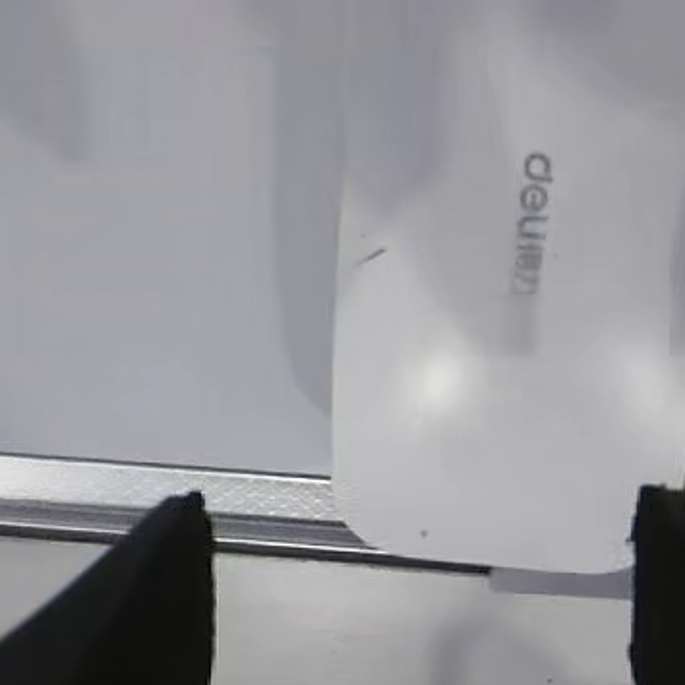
1. How far forward is the eraser near 519,289, measured from the fingertips along where the gripper points (m)?
0.047 m
2. How far forward is the blackboard near 72,211, measured from the fingertips along where the gripper points (m)?
0.090 m
3. what sideways move puts the gripper in line with the eraser near 519,289 (m)?
Right: 0.018 m
4. hand lined up w/ the blackboard near 72,211 to within 0.03 m? True or false?
False
